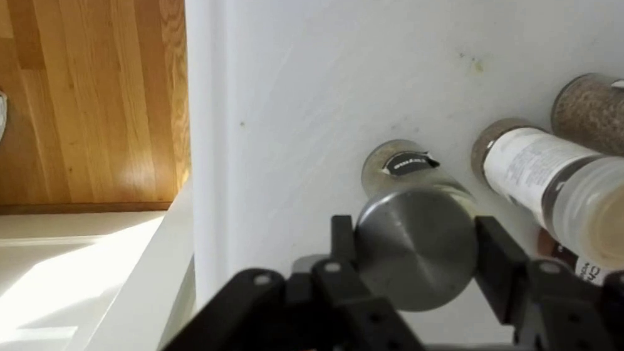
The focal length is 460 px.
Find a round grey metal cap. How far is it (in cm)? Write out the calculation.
Pixel: (416, 235)
Opposite edges: (411, 187), (422, 310)
Span in the image = sqrt((422 - 411)**2 + (310 - 187)**2) = 123 px
Physical span ~ 4.3 cm
Distance from the camera = focal length * physical span / span in the image = 460 * 4.3 / 123 = 16.1 cm
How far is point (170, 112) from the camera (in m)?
1.21
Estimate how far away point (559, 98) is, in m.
0.27
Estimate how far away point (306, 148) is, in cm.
26.7
